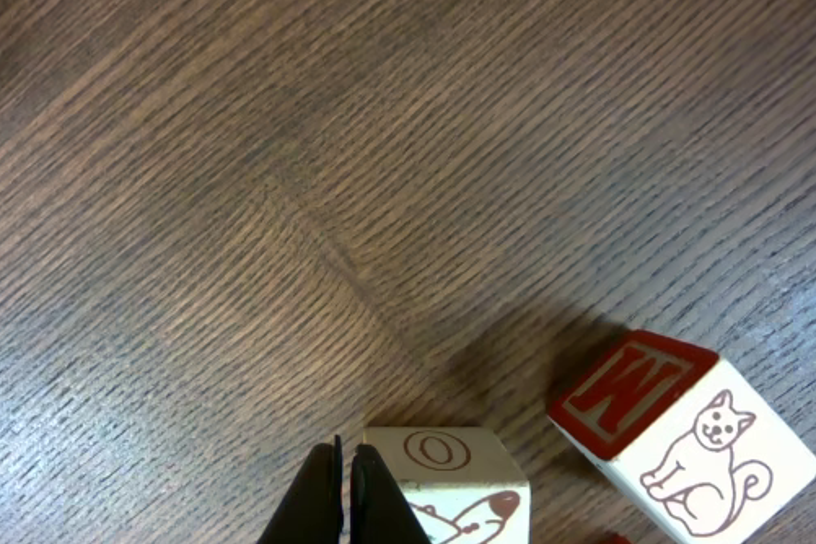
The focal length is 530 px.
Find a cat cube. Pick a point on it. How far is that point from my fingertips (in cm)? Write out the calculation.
Where the fingertips would meet: pixel (343, 469), depth ≈ 9.5 cm
Cat cube: pixel (663, 414), depth ≈ 9.7 cm
Ahead = object depth - fingertip depth = 9.7 - 9.5 = 0.2 cm
Right of the fingertips ≈ 5.9 cm
Down from the fingertips ≈ -0.9 cm
Straight-line distance = √(ahead² + right² + down²) = √(0.2² + 5.9² + (-0.9)²) = 6.0 cm
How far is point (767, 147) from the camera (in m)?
0.12
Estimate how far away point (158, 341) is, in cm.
12.6
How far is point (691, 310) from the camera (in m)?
0.13
